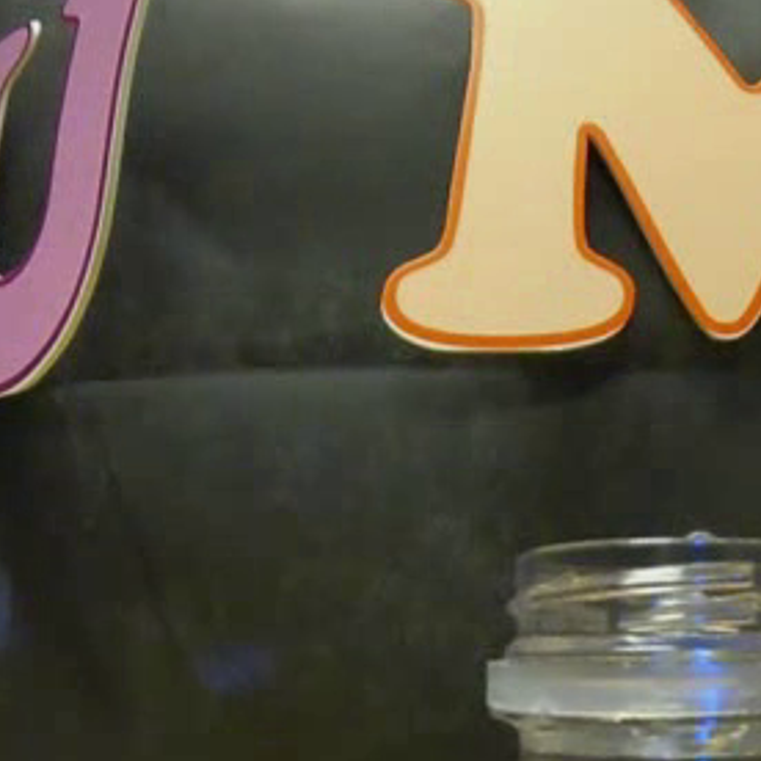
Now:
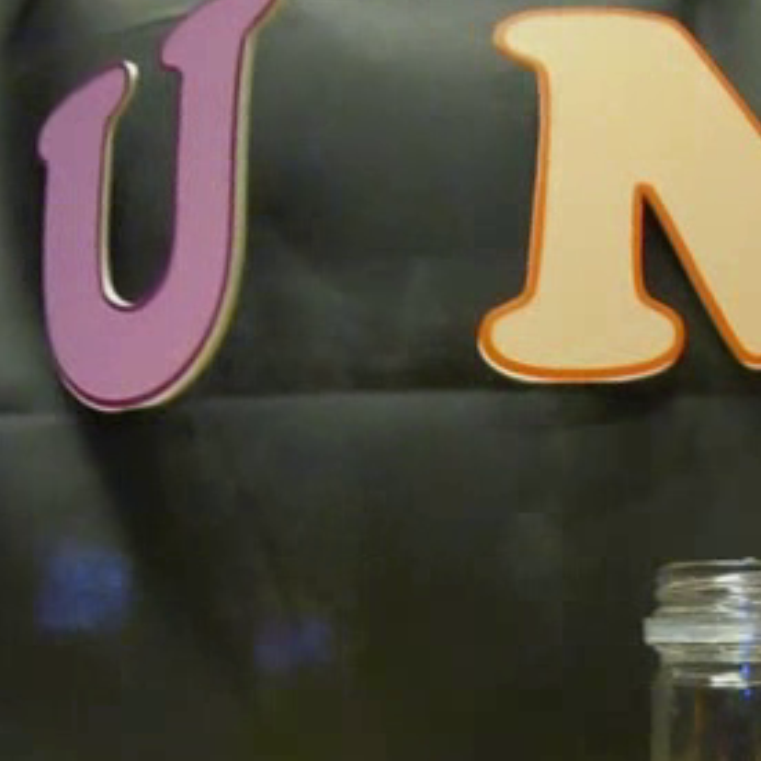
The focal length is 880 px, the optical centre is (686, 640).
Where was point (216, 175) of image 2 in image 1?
[96, 122]
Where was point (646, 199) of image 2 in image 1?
[592, 142]
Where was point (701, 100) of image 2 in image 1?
[662, 37]
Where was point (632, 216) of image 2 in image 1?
[575, 160]
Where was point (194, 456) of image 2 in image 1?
[67, 450]
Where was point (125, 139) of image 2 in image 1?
[20, 99]
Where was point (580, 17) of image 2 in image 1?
out of view
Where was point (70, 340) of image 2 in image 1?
out of view
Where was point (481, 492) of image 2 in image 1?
[387, 488]
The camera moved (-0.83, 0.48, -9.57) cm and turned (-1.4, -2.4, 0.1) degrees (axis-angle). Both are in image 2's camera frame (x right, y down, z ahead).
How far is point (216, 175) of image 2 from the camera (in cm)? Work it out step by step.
In image 1: (96, 122)
Lens distortion: too large to triangulate
Depth ≈ 42.5 cm
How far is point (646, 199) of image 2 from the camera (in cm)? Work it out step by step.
In image 1: (592, 142)
Lens distortion: too large to triangulate
Depth ≈ 48.8 cm
